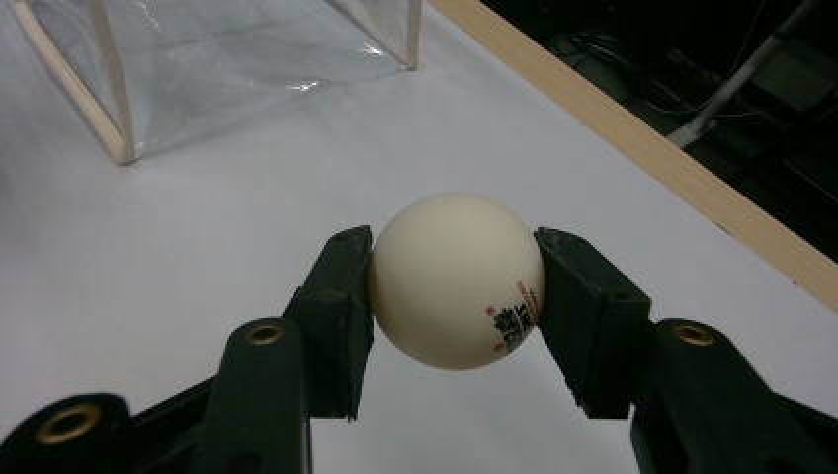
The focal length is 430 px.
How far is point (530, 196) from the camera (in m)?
0.317
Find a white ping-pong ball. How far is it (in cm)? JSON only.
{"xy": [455, 279], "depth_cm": 7.9}
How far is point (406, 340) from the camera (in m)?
0.085
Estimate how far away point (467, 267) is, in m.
0.080
